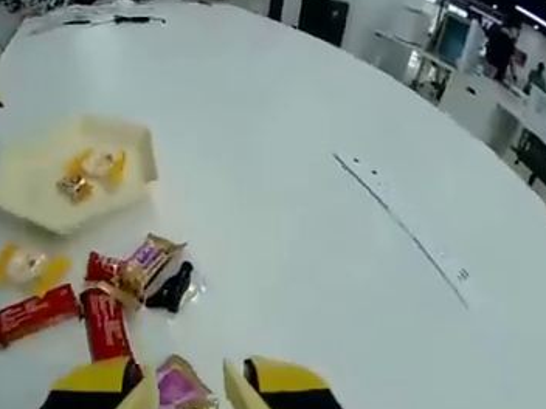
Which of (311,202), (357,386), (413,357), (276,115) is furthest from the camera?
(276,115)

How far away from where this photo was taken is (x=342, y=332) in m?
0.275

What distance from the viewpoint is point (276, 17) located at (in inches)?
132.08

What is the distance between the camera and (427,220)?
1.430 ft

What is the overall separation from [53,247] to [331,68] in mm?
874

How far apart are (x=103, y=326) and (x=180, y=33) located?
102.0 centimetres

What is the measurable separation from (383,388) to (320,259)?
0.480 feet

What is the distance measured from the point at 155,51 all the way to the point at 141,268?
0.710m

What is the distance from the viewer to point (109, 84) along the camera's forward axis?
555mm

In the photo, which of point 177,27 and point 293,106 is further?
point 177,27

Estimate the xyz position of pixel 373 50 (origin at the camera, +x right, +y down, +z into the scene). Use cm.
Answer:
(100.8, -141.7, 273.4)

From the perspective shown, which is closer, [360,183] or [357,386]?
[357,386]

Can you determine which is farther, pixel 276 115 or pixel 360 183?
pixel 276 115

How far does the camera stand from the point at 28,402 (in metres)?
0.154

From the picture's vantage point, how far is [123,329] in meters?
0.215

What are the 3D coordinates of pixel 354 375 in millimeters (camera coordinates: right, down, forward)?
(76, 141, 245)

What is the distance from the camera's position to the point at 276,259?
12.65 inches

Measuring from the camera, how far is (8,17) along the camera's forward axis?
2.887 ft

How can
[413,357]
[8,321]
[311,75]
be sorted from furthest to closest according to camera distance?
[311,75] → [413,357] → [8,321]

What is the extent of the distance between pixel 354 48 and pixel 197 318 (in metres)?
2.969

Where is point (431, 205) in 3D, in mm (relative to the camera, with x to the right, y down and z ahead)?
(253, -1, 471)

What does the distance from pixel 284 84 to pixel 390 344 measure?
0.591m

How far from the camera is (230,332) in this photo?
0.250 meters
